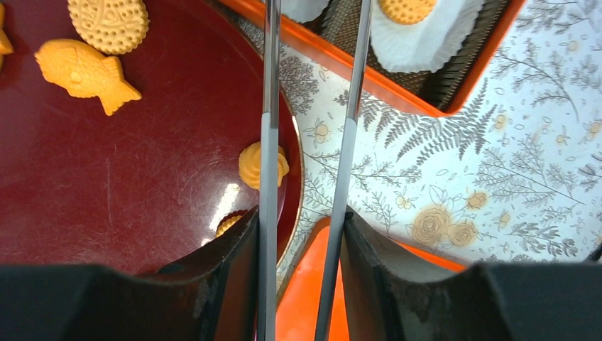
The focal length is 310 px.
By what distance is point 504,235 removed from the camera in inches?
13.14

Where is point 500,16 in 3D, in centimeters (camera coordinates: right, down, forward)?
(14.1, -11.3, 21.8)

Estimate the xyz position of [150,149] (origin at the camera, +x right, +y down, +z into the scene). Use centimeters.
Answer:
(-12.1, -1.9, 23.9)

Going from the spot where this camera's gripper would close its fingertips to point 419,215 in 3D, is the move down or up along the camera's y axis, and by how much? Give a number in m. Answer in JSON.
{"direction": "down", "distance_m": 0.023}

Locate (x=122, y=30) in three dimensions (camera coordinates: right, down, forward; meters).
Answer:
(-0.123, -0.097, 0.206)

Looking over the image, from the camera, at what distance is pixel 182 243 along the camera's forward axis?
0.264m

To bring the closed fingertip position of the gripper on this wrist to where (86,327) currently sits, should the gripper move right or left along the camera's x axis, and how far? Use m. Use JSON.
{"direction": "left", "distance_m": 0.022}

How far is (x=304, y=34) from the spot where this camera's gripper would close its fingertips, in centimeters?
11.4

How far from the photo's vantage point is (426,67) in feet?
0.814

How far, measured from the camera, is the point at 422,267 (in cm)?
7.5

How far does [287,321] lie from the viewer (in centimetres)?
30.8

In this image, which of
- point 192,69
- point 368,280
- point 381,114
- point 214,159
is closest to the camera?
point 368,280

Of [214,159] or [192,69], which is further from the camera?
[214,159]

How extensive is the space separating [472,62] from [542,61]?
0.122 meters

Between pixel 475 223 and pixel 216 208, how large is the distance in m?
0.264

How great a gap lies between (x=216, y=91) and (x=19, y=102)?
5.34 inches

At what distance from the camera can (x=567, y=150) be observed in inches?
12.57

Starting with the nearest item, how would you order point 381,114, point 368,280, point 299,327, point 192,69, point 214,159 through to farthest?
1. point 368,280
2. point 192,69
3. point 214,159
4. point 381,114
5. point 299,327

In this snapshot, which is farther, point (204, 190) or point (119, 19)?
point (204, 190)

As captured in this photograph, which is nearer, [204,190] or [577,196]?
[204,190]

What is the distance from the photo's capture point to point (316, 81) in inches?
9.97

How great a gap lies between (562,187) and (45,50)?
1.569ft

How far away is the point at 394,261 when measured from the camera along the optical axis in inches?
3.19

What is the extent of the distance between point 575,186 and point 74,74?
1.567ft

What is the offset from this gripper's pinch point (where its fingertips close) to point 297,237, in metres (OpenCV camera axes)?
(-0.006, 0.041, 0.138)

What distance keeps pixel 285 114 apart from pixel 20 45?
7.28 inches

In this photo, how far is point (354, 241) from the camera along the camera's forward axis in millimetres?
99
